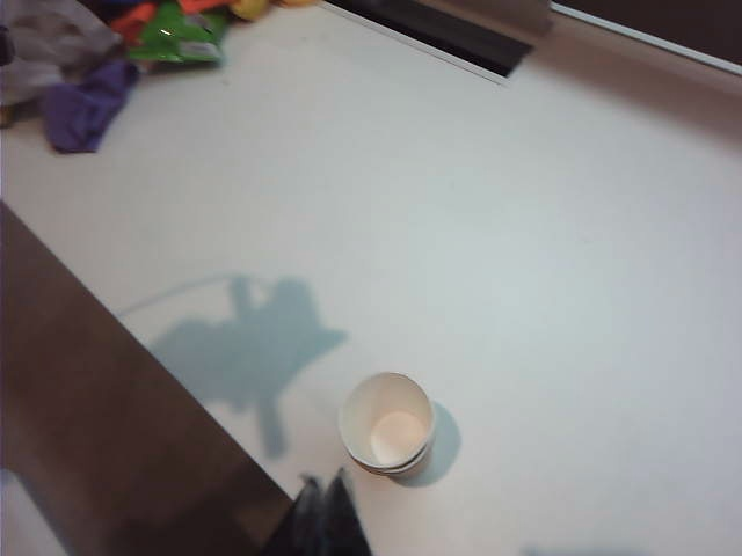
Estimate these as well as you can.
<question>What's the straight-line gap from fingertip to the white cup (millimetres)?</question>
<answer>414 mm, roughly.</answer>
